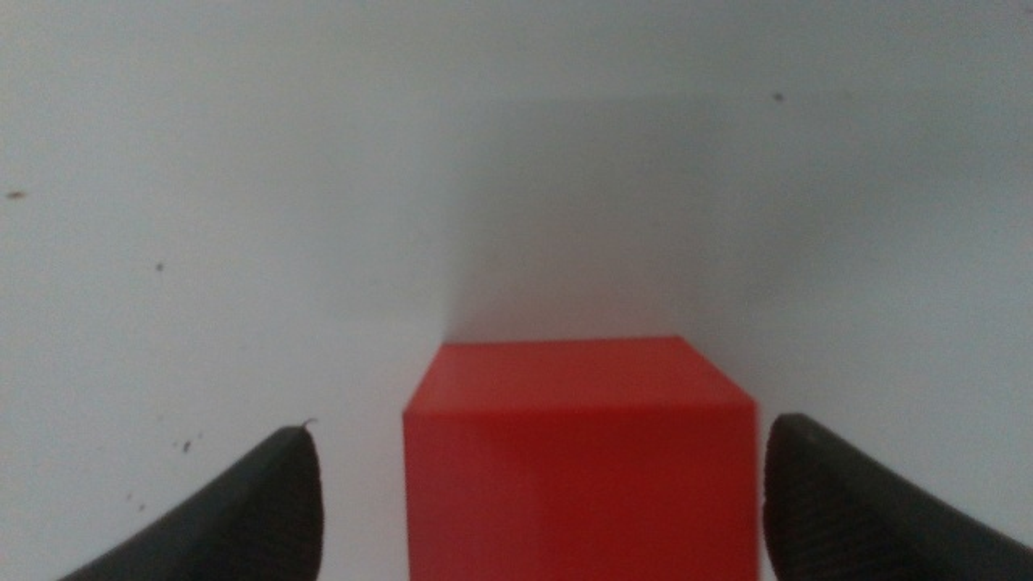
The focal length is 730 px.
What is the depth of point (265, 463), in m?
0.102
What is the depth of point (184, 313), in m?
0.155
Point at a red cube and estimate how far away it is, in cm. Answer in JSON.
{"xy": [583, 438], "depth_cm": 10.3}
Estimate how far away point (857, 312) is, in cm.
15.7
